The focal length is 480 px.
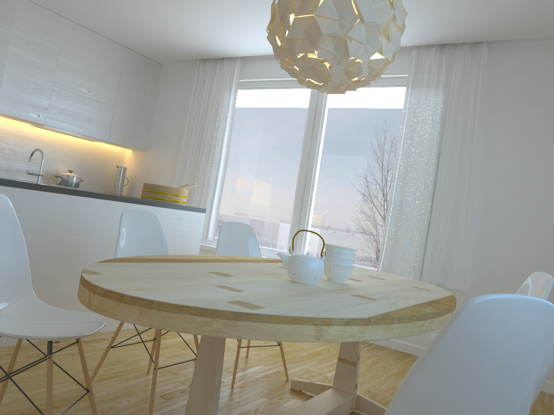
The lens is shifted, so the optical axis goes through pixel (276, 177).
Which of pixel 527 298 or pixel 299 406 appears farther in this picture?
pixel 299 406

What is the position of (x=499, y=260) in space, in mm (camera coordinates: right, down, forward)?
(1773, 662, 3823)

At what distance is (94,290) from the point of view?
1.24 meters

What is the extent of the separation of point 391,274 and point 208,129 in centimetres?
316

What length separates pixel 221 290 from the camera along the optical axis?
4.69 ft

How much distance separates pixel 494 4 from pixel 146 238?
2860 mm

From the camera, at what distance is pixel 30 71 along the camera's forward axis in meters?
4.77

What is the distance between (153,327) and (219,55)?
471 centimetres

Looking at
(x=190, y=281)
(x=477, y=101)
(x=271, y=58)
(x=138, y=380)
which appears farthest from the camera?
(x=271, y=58)

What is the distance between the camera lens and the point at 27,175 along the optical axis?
524 centimetres

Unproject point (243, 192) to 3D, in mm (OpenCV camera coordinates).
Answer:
(-378, 171, 5347)

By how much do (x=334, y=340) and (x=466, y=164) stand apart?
3109mm

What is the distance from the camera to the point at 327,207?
4.78 meters

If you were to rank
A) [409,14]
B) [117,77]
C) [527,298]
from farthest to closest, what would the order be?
[117,77] > [409,14] > [527,298]

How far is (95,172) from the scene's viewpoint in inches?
235

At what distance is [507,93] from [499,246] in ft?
4.14

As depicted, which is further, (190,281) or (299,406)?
(299,406)

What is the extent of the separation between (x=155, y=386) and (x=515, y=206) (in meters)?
3.04

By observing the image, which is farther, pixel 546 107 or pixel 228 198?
pixel 228 198

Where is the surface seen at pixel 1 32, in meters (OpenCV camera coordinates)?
(-2.48, -1.31, 4.32)

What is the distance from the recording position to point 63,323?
1.80 m

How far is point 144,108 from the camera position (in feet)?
19.8

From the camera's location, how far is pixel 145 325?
45.6 inches
